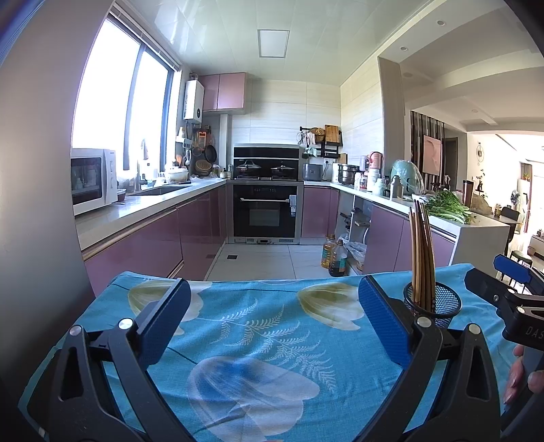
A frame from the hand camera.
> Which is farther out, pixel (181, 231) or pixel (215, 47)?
pixel (215, 47)
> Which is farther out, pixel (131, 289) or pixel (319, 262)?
pixel (319, 262)
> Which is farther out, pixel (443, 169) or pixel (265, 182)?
pixel (443, 169)
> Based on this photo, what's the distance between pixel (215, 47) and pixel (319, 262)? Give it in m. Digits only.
2.47
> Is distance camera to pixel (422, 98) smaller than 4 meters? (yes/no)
yes
